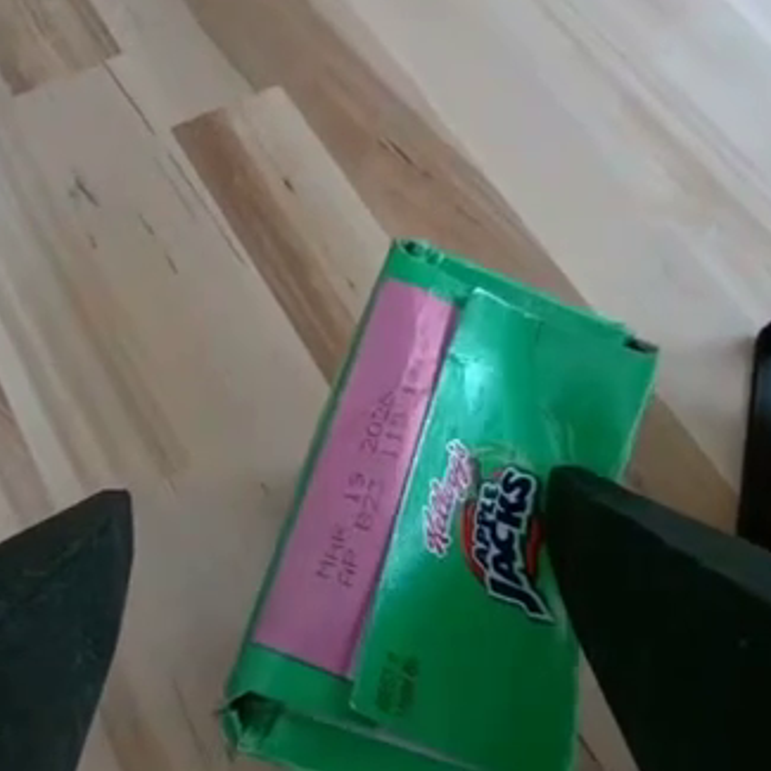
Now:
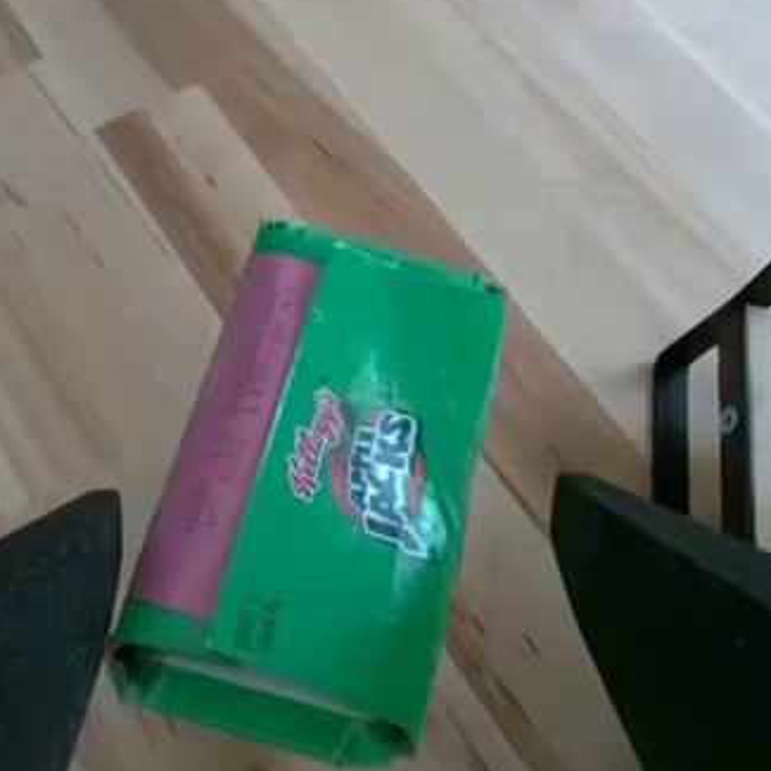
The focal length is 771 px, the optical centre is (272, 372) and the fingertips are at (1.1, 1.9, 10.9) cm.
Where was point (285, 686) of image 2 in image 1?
[423, 748]
